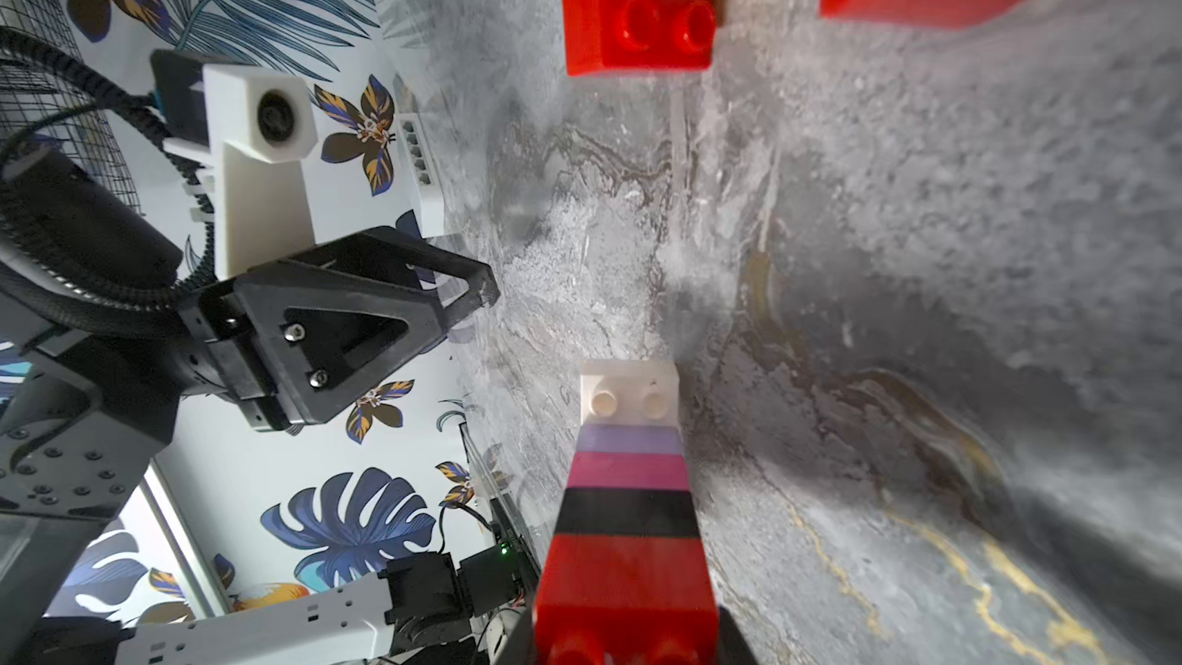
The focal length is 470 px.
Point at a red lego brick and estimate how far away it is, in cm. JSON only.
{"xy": [637, 26], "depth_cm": 10.2}
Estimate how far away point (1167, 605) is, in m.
0.07
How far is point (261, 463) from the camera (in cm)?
66.3
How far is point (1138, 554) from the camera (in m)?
0.07
